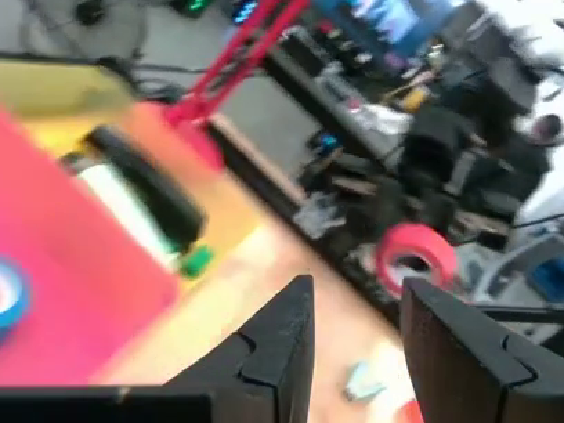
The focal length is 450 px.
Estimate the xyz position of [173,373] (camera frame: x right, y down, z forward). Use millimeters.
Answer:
(-88, 132, 371)

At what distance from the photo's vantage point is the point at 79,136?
512 mm

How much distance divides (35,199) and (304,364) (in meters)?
0.339

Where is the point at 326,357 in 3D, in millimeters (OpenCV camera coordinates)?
(55, 174, 533)

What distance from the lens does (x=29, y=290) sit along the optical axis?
33.8 cm

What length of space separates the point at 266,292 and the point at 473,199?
0.873 ft

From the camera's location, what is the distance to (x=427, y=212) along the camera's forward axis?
1.307 feet

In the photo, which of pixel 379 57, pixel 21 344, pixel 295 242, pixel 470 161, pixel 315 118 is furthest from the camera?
pixel 379 57

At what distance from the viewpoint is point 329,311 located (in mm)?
620

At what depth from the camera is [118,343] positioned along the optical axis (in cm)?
35.3

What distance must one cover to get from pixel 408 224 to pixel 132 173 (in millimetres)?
268

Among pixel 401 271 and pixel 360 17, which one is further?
pixel 360 17

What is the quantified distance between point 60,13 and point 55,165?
8.007 ft

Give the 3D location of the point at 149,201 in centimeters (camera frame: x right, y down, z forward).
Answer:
(-13.2, -1.0, 46.0)

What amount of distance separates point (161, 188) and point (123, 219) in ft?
0.271

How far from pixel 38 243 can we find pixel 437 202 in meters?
0.336

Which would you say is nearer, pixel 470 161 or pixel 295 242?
pixel 470 161

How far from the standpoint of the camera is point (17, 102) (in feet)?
1.464

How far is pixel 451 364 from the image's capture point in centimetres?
7.4

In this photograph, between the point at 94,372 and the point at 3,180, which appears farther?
the point at 3,180

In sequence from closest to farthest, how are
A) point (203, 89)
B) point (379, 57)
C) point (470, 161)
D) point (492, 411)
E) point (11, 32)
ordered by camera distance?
point (492, 411), point (470, 161), point (203, 89), point (379, 57), point (11, 32)

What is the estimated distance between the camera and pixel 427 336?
84mm

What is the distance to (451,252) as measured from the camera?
1.209 feet
